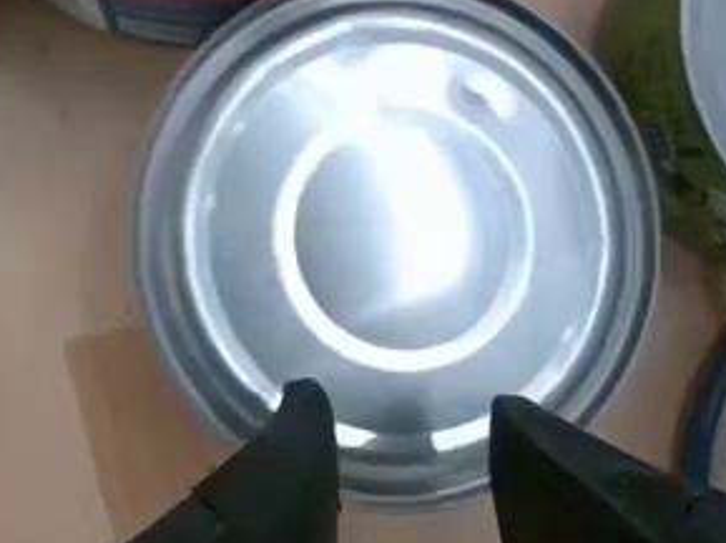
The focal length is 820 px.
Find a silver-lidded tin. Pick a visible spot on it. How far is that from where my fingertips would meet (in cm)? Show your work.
Where the fingertips would meet: pixel (425, 428), depth ≈ 10.9 cm
Silver-lidded tin: pixel (398, 230), depth ≈ 12.7 cm
Forward = object depth - fingertip depth = 12.7 - 10.9 = 1.8 cm
Right of the fingertips ≈ -0.2 cm
Down from the fingertips ≈ -2.8 cm
Straight-line distance = sqrt(forward^2 + right^2 + down^2) = sqrt(1.8^2 + (-0.2)^2 + (-2.8)^2) = 3.3 cm
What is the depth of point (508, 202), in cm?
13.0
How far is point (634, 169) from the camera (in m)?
0.134
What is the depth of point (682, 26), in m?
0.140
